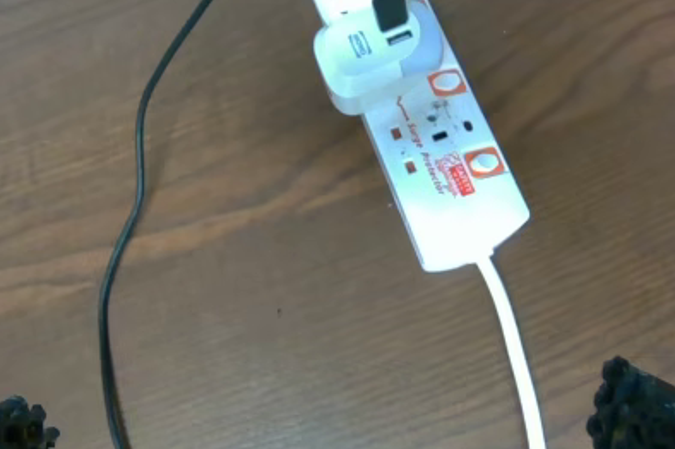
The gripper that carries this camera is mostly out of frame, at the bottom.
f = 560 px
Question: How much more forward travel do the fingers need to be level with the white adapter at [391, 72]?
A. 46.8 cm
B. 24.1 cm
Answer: B. 24.1 cm

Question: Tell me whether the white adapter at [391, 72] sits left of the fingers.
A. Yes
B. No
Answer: B. No

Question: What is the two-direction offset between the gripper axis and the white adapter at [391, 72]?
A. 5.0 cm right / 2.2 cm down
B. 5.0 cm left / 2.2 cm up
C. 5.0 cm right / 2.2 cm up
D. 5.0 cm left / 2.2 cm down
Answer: C. 5.0 cm right / 2.2 cm up

